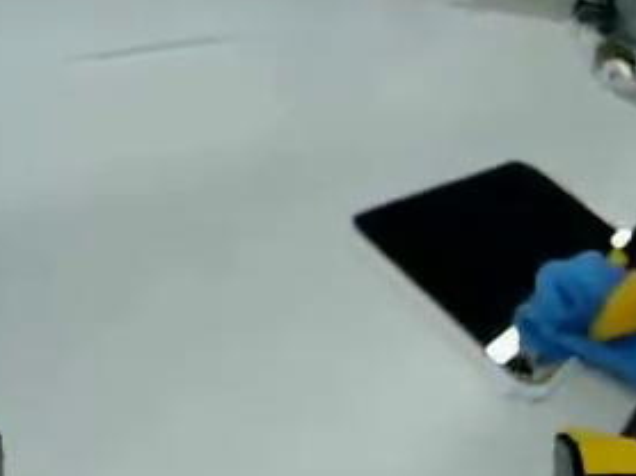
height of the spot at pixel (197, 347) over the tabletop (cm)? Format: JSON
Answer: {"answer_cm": 0.0}
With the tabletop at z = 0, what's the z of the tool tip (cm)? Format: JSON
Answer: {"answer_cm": 7.8}
